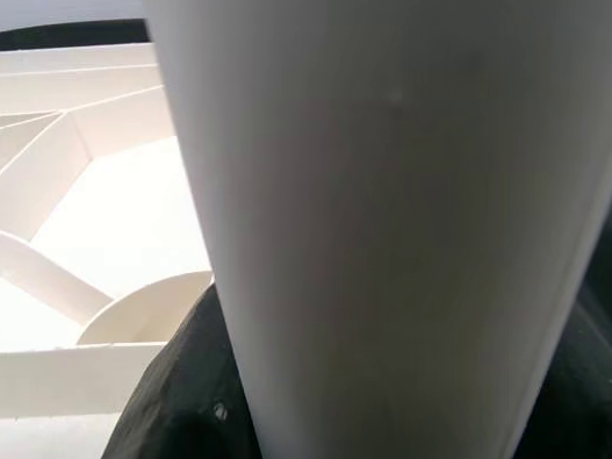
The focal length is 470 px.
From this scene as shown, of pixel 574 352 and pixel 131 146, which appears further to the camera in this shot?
pixel 131 146

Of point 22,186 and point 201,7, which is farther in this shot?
point 22,186

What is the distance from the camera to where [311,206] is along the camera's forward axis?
2.05 inches

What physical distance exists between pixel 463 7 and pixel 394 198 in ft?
0.063

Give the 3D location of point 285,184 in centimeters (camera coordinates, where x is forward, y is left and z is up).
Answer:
(5.2, 0.2, 0.5)

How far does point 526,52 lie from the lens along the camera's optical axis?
0.043 m

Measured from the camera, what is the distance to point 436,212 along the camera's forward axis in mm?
51

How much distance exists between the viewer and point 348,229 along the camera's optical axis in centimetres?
5.3

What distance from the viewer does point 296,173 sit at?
0.166 ft

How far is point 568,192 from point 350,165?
2.5 centimetres

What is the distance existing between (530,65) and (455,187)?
14mm

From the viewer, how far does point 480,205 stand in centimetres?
5.0

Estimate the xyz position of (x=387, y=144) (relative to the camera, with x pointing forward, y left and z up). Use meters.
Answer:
(0.047, -0.008, 0.009)

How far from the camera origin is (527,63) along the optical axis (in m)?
0.043

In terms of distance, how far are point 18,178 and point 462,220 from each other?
0.828 feet

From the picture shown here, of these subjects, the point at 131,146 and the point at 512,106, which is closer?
the point at 512,106

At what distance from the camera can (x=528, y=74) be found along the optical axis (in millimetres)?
43

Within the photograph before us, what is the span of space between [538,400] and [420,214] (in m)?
0.030

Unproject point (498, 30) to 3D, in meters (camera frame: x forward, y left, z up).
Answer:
(0.042, -0.018, 0.018)

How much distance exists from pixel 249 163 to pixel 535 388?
45 mm

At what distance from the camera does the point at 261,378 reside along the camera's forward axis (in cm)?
6.0
